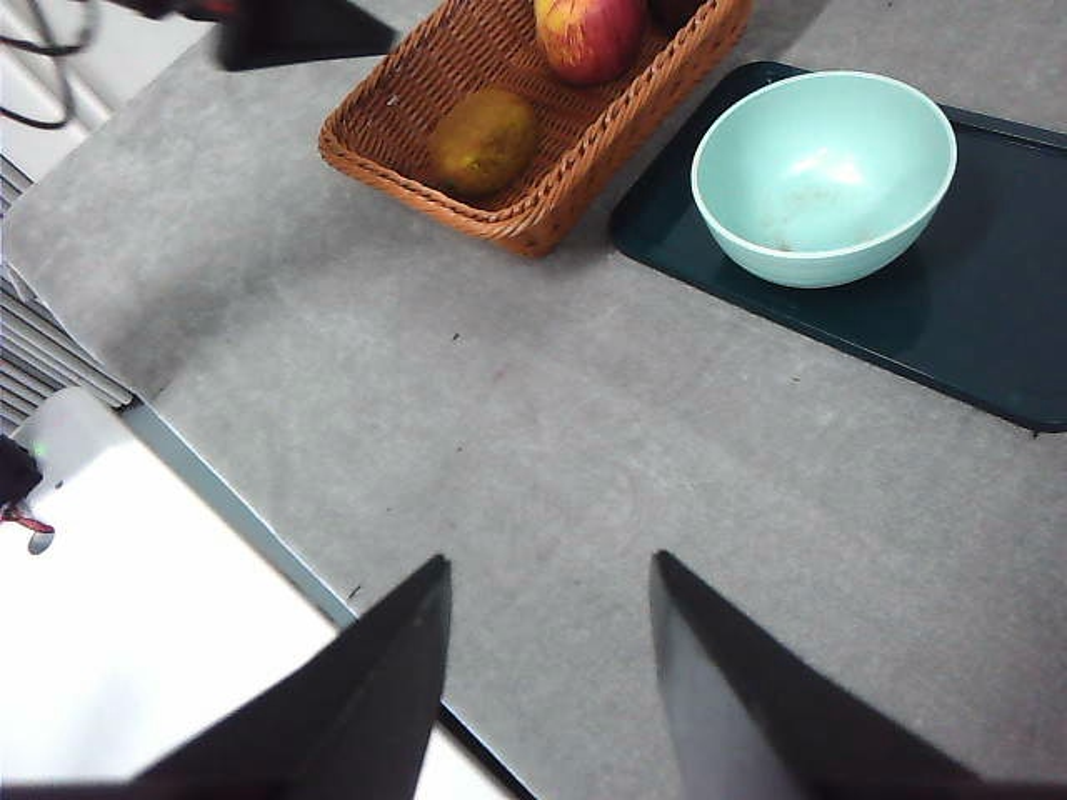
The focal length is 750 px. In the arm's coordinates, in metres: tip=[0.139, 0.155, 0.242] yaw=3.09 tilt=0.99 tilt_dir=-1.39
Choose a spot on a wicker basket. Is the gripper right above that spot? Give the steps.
Wicker basket: pixel (485, 92)
Where the gripper would land: (733, 766)
Offset right in the image ≈ -0.092 m
Offset up in the image ≈ 0.370 m
Image right, in the arm's axes = (cos(yaw), sin(yaw)) = (cos(3.09), sin(3.09)) = (-0.999, 0.052)
Image up, in the arm's axes = (-sin(yaw), cos(yaw)) = (-0.052, -0.999)
Move = offset right × image right + offset up × image up = -0.092 × (-0.999, 0.052) + 0.370 × (-0.052, -0.999) = (0.073, -0.374) m
Goal = tip + move = (0.139, 0.155) + (0.073, -0.374) = (0.212, -0.219) m
Distance to move = √(0.073² + (-0.374)²) = 0.381 m
Lined up (within 0.02 m)? 0.381 ≥ 0.02, so no
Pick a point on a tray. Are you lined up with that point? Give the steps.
Tray: pixel (1001, 284)
Where the gripper would land: (733, 766)
Offset right in the image ≈ 0.155 m
Offset up in the image ≈ 0.205 m
Image right, in the arm's axes = (cos(yaw), sin(yaw)) = (cos(3.09), sin(3.09)) = (-0.999, 0.052)
Image up, in the arm's axes = (-sin(yaw), cos(yaw)) = (-0.052, -0.999)
Move = offset right × image right + offset up × image up = 0.155 × (-0.999, 0.052) + 0.205 × (-0.052, -0.999) = (-0.166, -0.197) m
Goal = tip + move = (0.139, 0.155) + (-0.166, -0.197) = (-0.027, -0.042) m
Distance to move = √((-0.166)² + (-0.197)²) = 0.258 m
Lined up (within 0.02 m)? 0.258 ≥ 0.02, so no
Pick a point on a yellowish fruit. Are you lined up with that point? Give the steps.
Yellowish fruit: pixel (485, 140)
Where the gripper would land: (733, 766)
Offset right in the image ≈ -0.094 m
Offset up in the image ≈ 0.337 m
Image right, in the arm's axes = (cos(yaw), sin(yaw)) = (cos(3.09), sin(3.09)) = (-0.999, 0.052)
Image up, in the arm's axes = (-sin(yaw), cos(yaw)) = (-0.052, -0.999)
Move = offset right × image right + offset up × image up = -0.094 × (-0.999, 0.052) + 0.337 × (-0.052, -0.999) = (0.076, -0.342) m
Goal = tip + move = (0.139, 0.155) + (0.076, -0.342) = (0.215, -0.187) m
Distance to move = √(0.076² + (-0.342)²) = 0.350 m
Lined up (within 0.02 m)? 0.350 ≥ 0.02, so no
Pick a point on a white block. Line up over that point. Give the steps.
White block: pixel (152, 634)
Where the gripper would land: (733, 766)
Offset right in the image ≈ -0.301 m
Offset up in the image ≈ 0.075 m
Image right, in the arm's axes = (cos(yaw), sin(yaw)) = (cos(3.09), sin(3.09)) = (-0.999, 0.052)
Image up, in the arm's axes = (-sin(yaw), cos(yaw)) = (-0.052, -0.999)
Move = offset right × image right + offset up × image up = -0.301 × (-0.999, 0.052) + 0.075 × (-0.052, -0.999) = (0.297, -0.091) m
Goal = tip + move = (0.139, 0.155) + (0.297, -0.091) = (0.436, 0.064) m
Distance to move = √(0.297² + (-0.091)²) = 0.311 m
Already lined up (within 0.02 m)? 0.311 ≥ 0.02, so no
